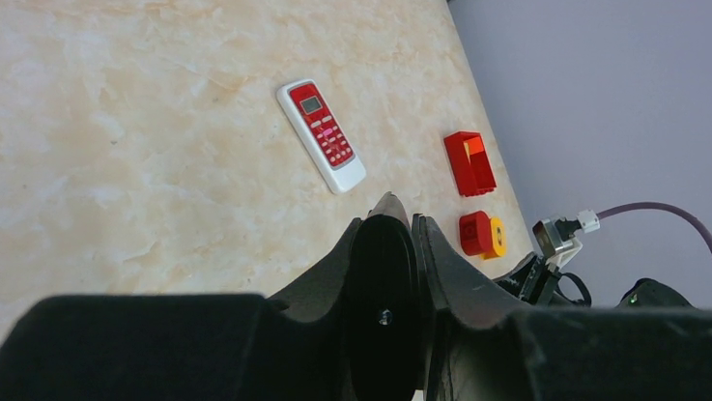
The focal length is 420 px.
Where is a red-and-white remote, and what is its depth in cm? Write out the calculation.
Pixel: (304, 104)
Endpoints: (292, 83), (352, 186)
Span in the image = sqrt((352 - 292)^2 + (186 - 83)^2) = 119 px
Real span: about 13.2 cm
Distance from the camera = focal length * real span / span in the image = 420 * 13.2 / 119 = 46.6 cm
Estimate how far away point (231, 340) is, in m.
0.036
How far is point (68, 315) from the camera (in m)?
0.036
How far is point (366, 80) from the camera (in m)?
0.581
